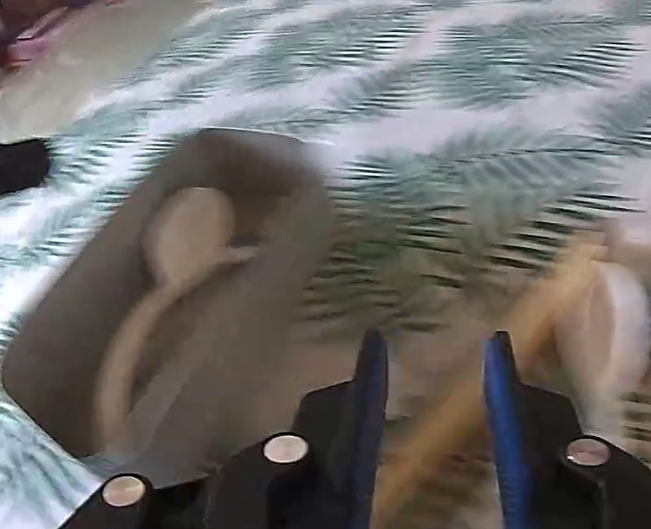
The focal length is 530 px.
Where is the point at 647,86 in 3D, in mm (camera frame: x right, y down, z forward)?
(241, -135, 337)

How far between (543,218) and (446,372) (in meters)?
0.11

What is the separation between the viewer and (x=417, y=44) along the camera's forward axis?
45.5 centimetres

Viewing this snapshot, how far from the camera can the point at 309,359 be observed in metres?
0.26

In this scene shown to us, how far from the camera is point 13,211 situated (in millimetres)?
456

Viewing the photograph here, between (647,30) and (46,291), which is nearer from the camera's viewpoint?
(46,291)

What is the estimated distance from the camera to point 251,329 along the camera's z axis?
24.9 centimetres

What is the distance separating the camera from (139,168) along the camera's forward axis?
17.08 inches

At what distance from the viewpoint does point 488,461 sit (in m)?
0.20

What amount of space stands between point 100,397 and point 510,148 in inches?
11.49

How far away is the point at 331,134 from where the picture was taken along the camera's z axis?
38.9 centimetres

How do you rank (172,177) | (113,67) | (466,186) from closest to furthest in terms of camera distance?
(466,186) < (172,177) < (113,67)

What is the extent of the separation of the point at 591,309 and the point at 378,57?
1.053ft

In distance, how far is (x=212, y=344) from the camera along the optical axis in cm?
22.4

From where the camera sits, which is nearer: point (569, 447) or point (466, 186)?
point (569, 447)

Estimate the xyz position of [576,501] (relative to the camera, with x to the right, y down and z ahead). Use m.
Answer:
(0.036, 0.038, 0.070)

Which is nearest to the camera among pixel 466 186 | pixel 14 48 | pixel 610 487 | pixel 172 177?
pixel 610 487

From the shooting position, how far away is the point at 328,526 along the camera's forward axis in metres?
0.07

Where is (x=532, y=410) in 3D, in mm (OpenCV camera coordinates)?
(37, 28, 91)

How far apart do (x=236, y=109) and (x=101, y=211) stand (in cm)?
14.7

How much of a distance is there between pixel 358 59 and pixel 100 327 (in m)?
0.32

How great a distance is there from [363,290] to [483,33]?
0.30 metres

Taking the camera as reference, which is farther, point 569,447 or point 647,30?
point 647,30
